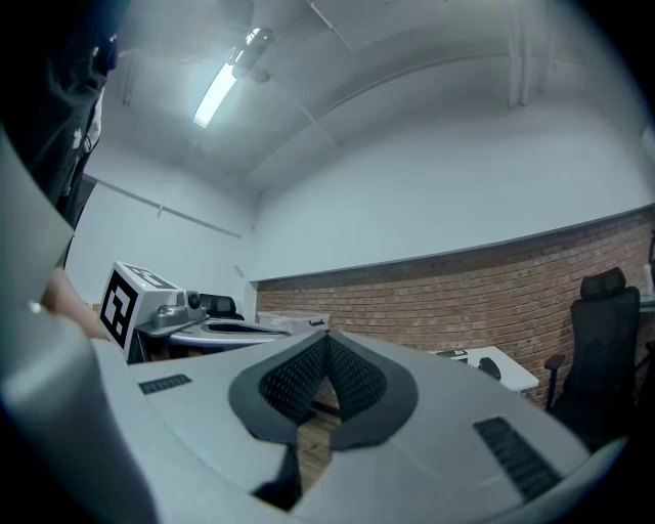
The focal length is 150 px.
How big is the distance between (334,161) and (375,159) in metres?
0.571

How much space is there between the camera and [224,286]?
2009 millimetres

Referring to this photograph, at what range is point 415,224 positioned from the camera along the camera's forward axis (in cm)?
103.9

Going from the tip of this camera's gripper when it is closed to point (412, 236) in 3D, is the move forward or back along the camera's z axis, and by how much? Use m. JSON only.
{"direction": "forward", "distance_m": 0.924}

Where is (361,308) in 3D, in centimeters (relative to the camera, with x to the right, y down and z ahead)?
(29.4, 43.1, 126.9)

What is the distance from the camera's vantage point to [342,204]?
1494 millimetres

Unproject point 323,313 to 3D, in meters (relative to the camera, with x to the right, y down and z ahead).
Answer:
(-0.033, 0.549, 1.478)

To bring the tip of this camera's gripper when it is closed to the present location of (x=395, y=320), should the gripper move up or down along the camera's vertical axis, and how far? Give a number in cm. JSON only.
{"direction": "down", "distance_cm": 42.7}

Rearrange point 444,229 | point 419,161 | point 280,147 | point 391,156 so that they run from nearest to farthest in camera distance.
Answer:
point 444,229, point 419,161, point 391,156, point 280,147

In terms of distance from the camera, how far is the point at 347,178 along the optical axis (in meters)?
1.540

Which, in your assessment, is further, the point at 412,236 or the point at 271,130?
the point at 271,130

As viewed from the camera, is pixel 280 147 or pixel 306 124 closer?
pixel 306 124

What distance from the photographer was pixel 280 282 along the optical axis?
78.19 inches

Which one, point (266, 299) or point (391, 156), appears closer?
point (391, 156)

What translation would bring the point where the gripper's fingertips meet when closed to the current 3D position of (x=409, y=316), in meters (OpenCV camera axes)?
(0.619, 0.382, 0.923)

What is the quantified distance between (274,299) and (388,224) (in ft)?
5.442

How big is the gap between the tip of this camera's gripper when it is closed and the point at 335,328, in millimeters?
1398

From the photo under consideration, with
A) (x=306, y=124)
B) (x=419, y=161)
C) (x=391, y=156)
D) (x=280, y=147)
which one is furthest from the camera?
(x=280, y=147)

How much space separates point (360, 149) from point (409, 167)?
2.204ft

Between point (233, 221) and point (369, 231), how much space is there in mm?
2161

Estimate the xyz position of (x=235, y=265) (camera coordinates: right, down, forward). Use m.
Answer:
(-1.415, 0.116, 2.200)

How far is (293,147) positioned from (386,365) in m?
2.464

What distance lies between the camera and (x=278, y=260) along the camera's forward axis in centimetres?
188.1

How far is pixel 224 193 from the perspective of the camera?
2168 mm

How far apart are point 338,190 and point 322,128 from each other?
3.008 ft

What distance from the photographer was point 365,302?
4.145ft

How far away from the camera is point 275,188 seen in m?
2.449
